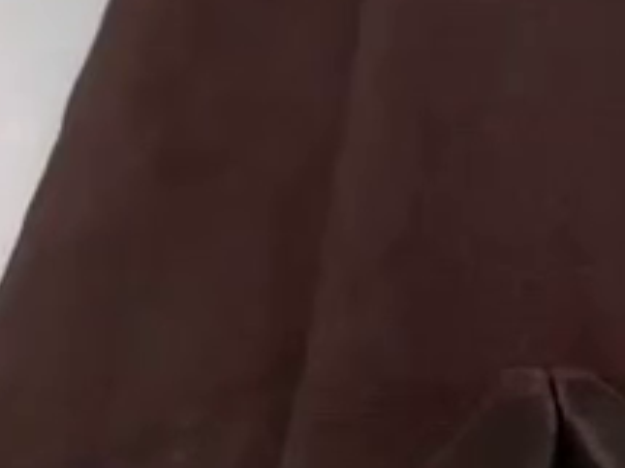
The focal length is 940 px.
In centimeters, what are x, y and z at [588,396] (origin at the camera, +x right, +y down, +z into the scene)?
(2.9, 1.7, 9.4)

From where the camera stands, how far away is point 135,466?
0.145 meters

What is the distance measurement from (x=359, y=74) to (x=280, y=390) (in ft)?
0.188

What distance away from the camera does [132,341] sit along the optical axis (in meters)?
0.156

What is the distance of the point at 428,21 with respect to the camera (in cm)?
16.3

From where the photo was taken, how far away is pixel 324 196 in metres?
0.160

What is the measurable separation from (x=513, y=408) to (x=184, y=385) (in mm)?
71

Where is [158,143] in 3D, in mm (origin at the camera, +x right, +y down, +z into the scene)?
(-26, -16, 173)

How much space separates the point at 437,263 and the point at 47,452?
66 millimetres

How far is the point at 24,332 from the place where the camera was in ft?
0.530

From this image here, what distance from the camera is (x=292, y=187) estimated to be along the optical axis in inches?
6.44

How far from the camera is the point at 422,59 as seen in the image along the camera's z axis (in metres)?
0.159

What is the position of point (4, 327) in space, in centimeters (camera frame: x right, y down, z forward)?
(-4.9, 1.5, 16.3)

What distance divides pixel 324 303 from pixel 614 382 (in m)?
0.046

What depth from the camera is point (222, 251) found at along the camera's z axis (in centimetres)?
16.0

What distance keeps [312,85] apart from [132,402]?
0.064m

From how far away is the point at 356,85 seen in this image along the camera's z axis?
0.545 feet

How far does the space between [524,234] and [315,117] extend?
48mm
